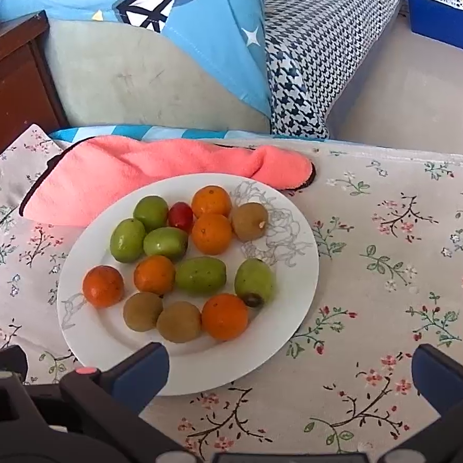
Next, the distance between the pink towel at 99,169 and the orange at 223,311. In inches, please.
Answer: 8.7
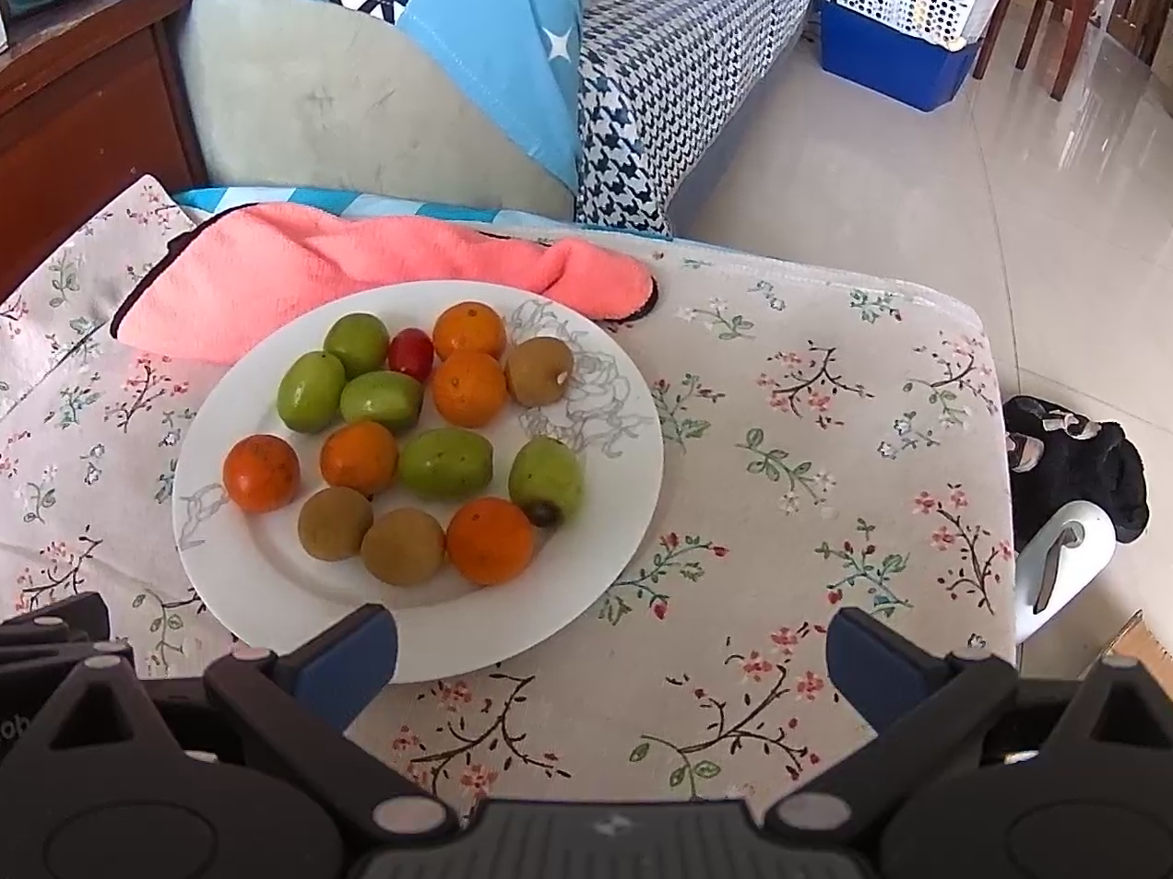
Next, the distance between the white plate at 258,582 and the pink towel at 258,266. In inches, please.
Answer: 7.5
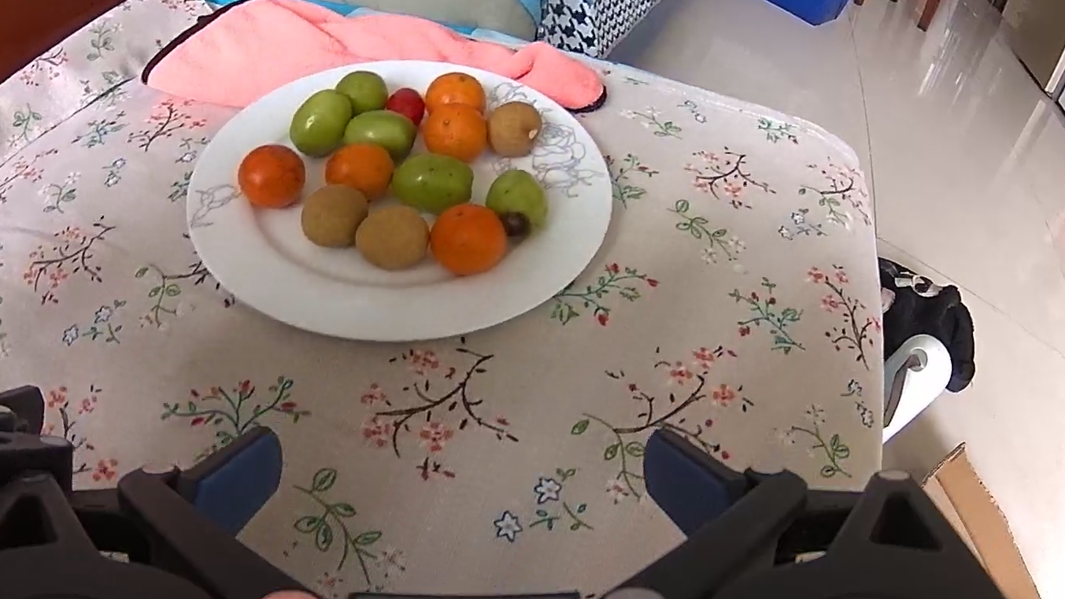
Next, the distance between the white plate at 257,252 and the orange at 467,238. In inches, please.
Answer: 3.6
